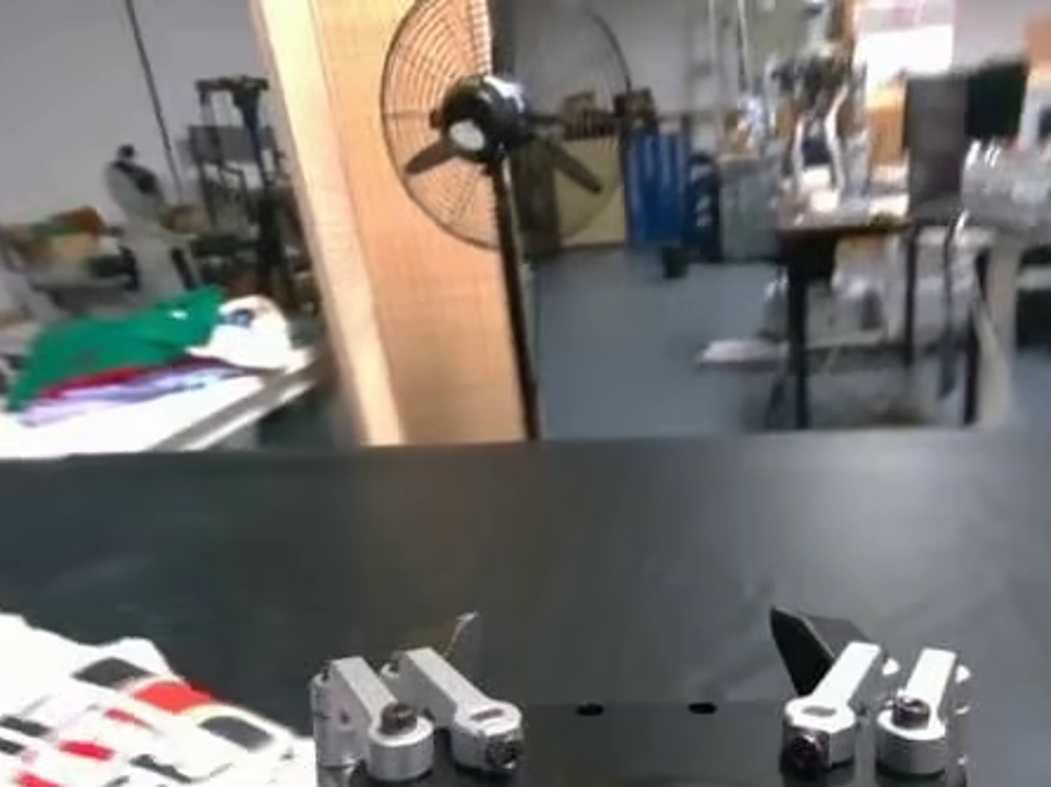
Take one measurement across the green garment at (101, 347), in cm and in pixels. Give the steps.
Physical size: about 26.4 cm
Edges: (22, 373), (218, 311)
Size in the image = sqrt((218 - 22)^2 + (373 - 311)^2) = 206 px
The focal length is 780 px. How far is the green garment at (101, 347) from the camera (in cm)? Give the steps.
Distance from the camera = focal length * physical size / size in the image = 780 * 26.4 / 206 = 100.0 cm
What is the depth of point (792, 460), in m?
0.58
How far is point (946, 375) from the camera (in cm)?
313.7
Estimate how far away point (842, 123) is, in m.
3.77
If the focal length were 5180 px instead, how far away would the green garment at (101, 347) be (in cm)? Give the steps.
Distance from the camera = focal length * physical size / size in the image = 5180 * 26.4 / 206 = 663.8 cm
